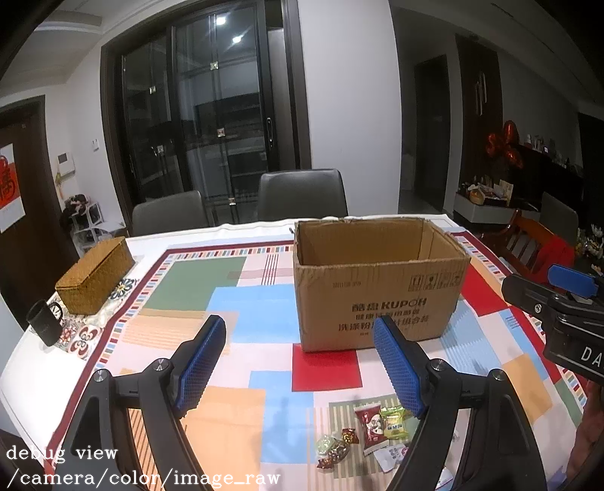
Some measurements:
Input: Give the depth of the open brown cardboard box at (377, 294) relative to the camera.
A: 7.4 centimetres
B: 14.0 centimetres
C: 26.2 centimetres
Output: C: 26.2 centimetres
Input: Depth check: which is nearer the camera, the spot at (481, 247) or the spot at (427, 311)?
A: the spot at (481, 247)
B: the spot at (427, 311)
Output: B: the spot at (427, 311)
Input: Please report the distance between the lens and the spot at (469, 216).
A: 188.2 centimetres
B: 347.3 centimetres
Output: A: 188.2 centimetres
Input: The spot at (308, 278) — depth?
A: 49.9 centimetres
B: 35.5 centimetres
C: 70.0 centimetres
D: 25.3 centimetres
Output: D: 25.3 centimetres
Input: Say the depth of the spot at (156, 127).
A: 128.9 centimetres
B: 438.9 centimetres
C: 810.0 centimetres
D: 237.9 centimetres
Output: A: 128.9 centimetres
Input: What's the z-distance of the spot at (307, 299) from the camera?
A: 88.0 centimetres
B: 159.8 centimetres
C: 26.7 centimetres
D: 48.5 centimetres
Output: C: 26.7 centimetres
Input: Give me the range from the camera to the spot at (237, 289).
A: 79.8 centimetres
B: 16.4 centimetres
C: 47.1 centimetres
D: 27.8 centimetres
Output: C: 47.1 centimetres
